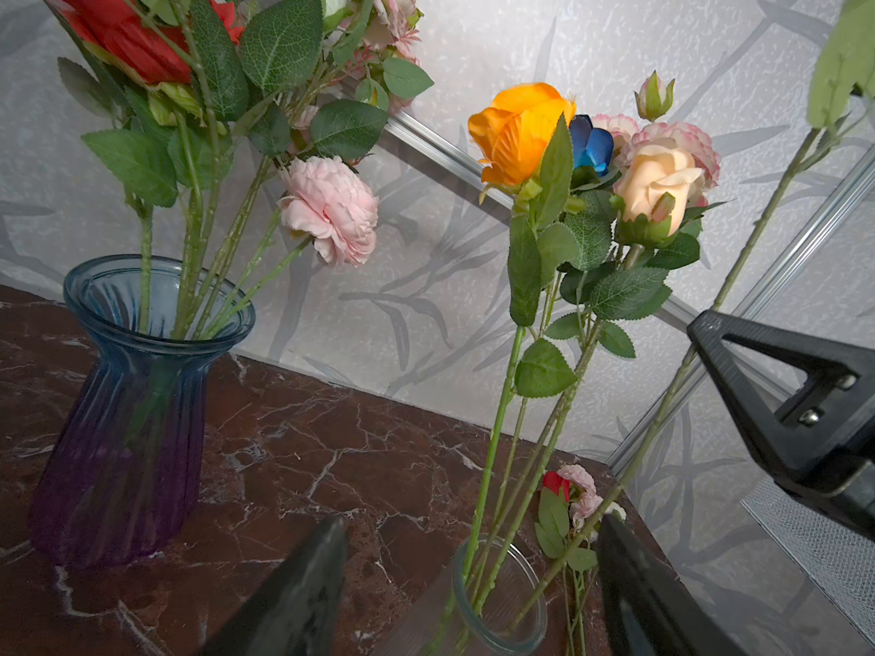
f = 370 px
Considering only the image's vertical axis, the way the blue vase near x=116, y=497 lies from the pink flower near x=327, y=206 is down.
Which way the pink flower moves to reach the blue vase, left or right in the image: left.
